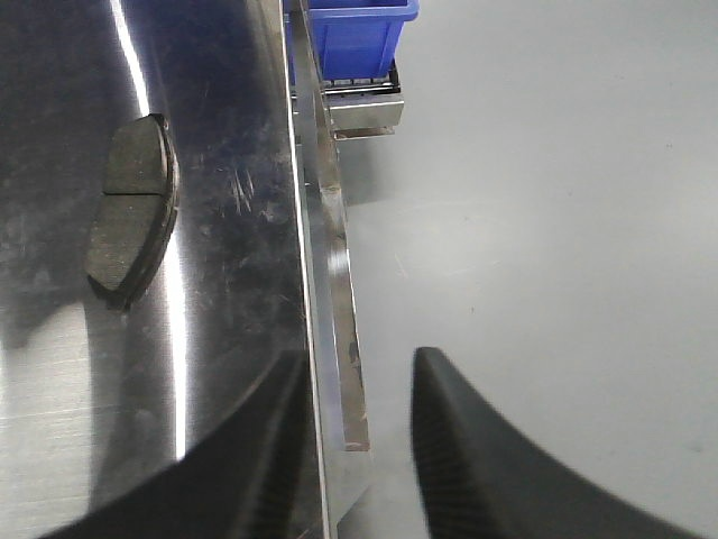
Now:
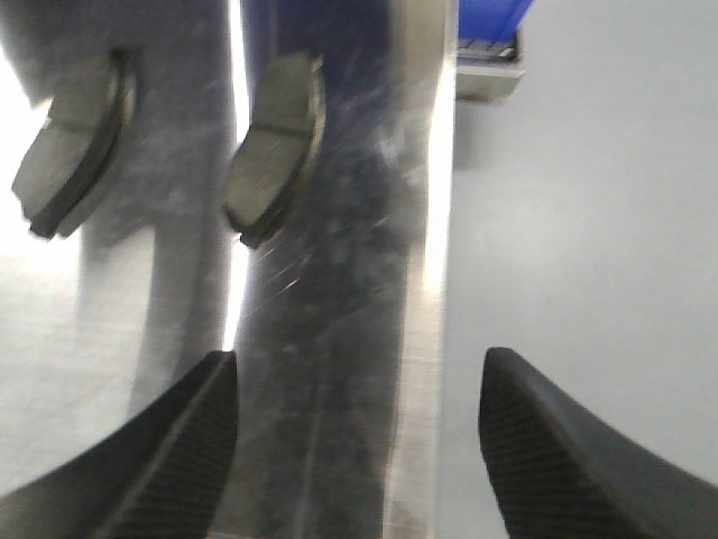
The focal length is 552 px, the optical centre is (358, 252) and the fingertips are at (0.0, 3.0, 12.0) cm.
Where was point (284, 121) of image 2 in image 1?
[137, 184]
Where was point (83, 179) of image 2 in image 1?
out of view
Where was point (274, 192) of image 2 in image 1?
[134, 254]
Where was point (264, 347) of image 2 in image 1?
[145, 406]
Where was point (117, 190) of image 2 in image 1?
out of view
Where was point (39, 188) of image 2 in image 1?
out of view
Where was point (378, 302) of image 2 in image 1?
[250, 337]
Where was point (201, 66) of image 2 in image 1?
[52, 147]
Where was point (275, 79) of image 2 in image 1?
[123, 146]
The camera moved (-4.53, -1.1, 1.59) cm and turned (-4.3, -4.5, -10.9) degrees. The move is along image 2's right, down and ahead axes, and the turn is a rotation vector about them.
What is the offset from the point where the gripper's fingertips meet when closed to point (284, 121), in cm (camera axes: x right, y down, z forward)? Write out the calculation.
Same point in image 1: (137, 184)
Lens distortion: small
Corrected for the turn = (137, 184) rotated by (4.3, 4.5, 10.9) degrees = (203, 108)
Disparity in x = 203 − 284 = -81 px
Pixels from centre = 203 − 358 = -155 px
Depth = (focal length × move right − pixels from centre × move ahead) / disparity = (552 × (-4.53) − (-155) × 1.59) / (-81) = (-2500.56 − (-246.45)) / (-81) = -2254.11 / (-81) = 27.8 cm
Right of the camera = (x − centre x) × depth / focal length = (284 − 358) × 27.8 / 552 = -3.7 cm
Down from the camera = (y − centre y) × depth / focal length = (121 − 252) × 27.8 / 552 = -6.6 cm
Offset = (right, down, depth) − fingertips = (-3.7, -6.6, 27.8) − (0.0, 3.0, 12.0) = (-3.7, -9.6, 15.8) cm
Would the fingertips close on that exact spot? no
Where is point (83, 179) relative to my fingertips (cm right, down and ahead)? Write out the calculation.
Same point in image 1: out of view, so can't triangulate
Estimated depth ≈ 28.5 cm
Right of the camera = (x − centre x) × depth / focal length = (83 − 358) × 28.5 / 552 = -14.2 cm
Down from the camera = (y − centre y) × depth / focal length = (179 − 252) × 28.5 / 552 = -3.8 cm
Offset = (right, down, depth) − fingertips = (-14.2, -3.8, 28.5) − (0.0, 3.0, 12.0) = (-14.2, -6.8, 16.5) cm
Would the fingertips close on that exact spot? no
